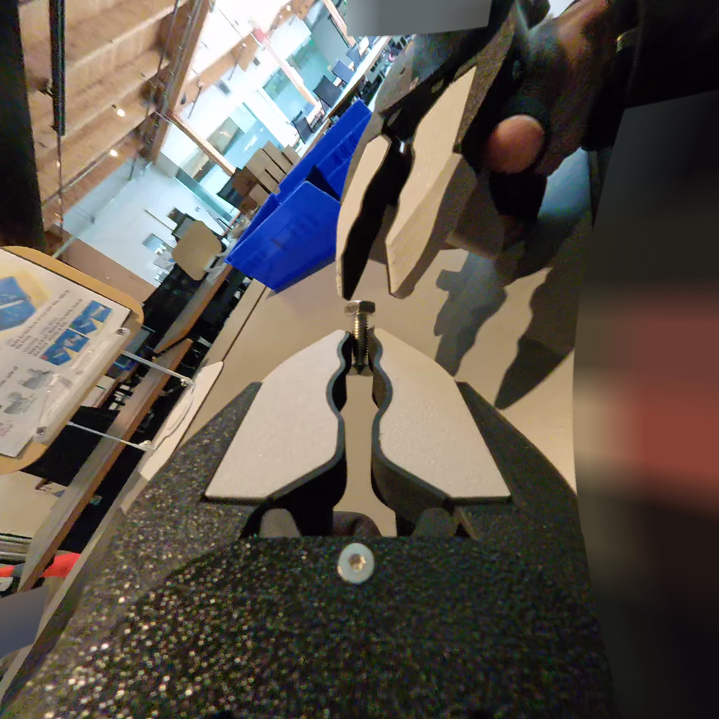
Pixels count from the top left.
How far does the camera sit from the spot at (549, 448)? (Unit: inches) 5.2 in
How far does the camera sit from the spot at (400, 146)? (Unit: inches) 7.4 in
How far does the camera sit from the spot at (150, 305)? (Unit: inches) 89.4 in
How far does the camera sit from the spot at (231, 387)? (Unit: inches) 18.4 in
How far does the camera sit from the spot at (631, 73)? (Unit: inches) 5.4 in
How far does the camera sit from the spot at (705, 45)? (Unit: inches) 5.0 in
